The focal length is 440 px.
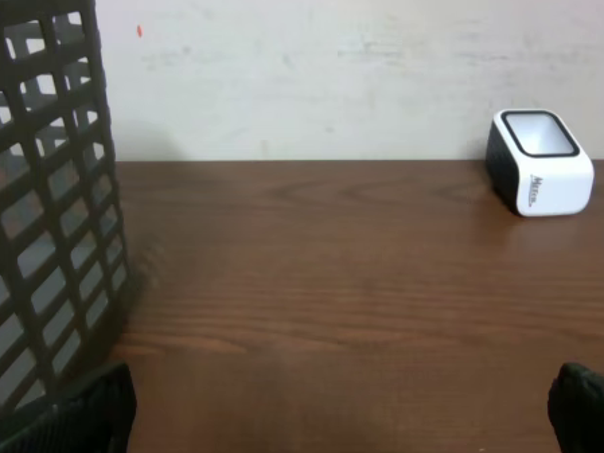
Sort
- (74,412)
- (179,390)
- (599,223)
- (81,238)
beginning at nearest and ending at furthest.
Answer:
1. (74,412)
2. (81,238)
3. (179,390)
4. (599,223)

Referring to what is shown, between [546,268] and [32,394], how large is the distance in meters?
0.404

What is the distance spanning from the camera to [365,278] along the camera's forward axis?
0.392 m

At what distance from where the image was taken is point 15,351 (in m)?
0.219

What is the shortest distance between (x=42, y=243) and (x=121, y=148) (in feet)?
1.383

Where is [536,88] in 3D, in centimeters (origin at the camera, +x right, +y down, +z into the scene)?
(31.1, -18.4, 55.5)

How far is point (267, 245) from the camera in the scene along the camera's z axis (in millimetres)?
444

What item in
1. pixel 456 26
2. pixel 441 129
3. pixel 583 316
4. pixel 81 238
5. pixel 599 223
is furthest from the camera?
pixel 441 129

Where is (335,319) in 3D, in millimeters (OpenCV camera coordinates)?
(28, 75, 350)

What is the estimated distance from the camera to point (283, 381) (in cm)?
30.1

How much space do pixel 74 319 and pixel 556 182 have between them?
454 mm

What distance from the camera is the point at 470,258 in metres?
0.411

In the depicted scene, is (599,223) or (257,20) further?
(257,20)

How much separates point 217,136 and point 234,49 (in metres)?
0.117

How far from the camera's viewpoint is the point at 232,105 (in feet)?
1.911

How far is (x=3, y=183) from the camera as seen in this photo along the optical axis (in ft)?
0.662

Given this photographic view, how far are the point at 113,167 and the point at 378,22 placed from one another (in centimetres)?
37.4

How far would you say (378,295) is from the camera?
0.371 m

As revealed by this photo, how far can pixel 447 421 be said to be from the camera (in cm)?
26.7

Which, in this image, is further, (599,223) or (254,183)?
(254,183)

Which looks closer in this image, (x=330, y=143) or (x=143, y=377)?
(x=143, y=377)

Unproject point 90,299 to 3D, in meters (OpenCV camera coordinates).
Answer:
(-0.131, 0.046, 0.284)

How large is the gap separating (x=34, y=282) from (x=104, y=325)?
0.309 feet
